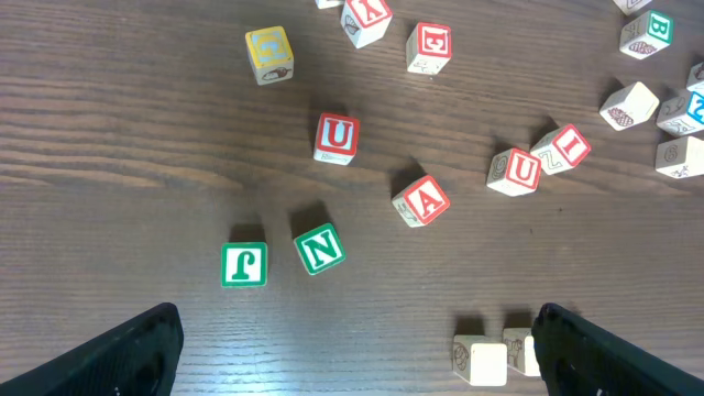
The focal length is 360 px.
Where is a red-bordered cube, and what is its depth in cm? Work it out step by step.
Location: (338, 127)
Edge pixels: (317, 136), (356, 142)
Apparent size = √((356 - 317)² + (142 - 136)²) = 39 px
Physical size ≈ 3.0 cm
Depth = focal length × physical size / apparent size = 360 × 3.0 / 39 = 27.7 cm
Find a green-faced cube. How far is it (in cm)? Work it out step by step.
Location: (245, 257)
Edge pixels: (221, 265), (266, 265)
Apparent size = 266 - 221 = 45 px
Physical size ≈ 3.0 cm
Depth = focal length × physical size / apparent size = 360 × 3.0 / 45 = 24.0 cm
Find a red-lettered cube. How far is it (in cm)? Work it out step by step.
Location: (421, 201)
Edge pixels: (402, 216), (440, 189)
Apparent size = √((440 - 402)² + (216 - 189)²) = 47 px
Physical size ≈ 3.6 cm
Depth = focal length × physical size / apparent size = 360 × 3.6 / 47 = 27.6 cm
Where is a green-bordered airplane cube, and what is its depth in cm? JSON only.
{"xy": [649, 32], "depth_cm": 35.2}
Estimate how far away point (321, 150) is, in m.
0.27
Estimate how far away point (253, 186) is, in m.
0.28
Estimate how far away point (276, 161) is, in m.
0.29
